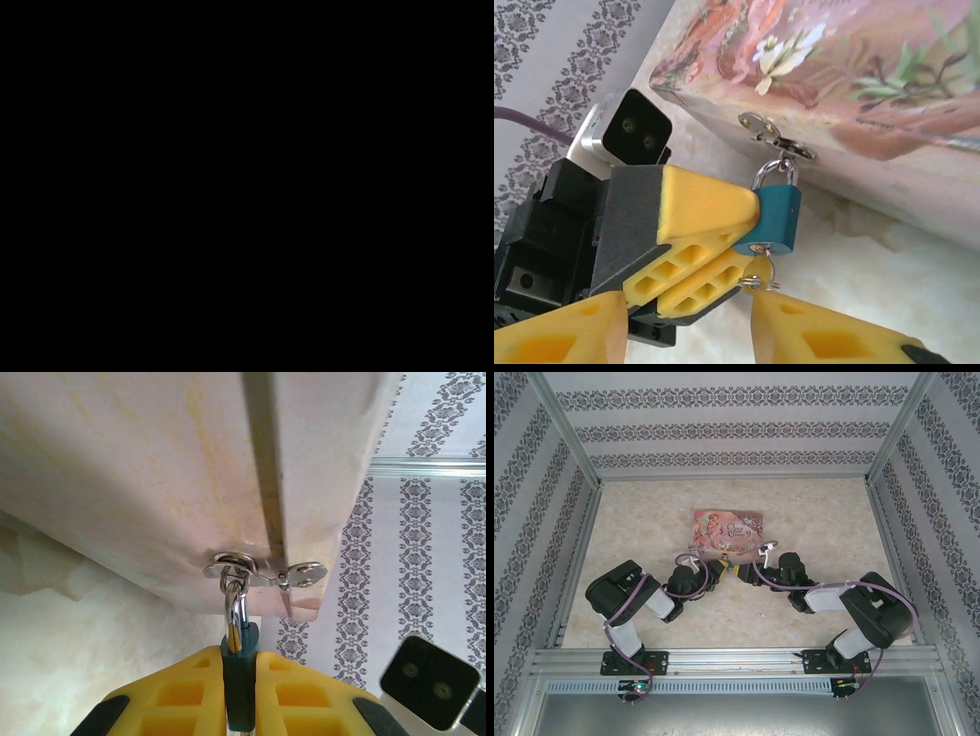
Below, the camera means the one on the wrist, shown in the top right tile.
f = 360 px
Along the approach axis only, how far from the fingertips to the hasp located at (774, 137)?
2.5 in

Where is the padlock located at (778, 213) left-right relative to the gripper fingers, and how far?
1.3 in right

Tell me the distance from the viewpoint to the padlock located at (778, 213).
5.1 in

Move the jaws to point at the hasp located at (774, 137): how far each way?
1.3 in right, 0.9 in up

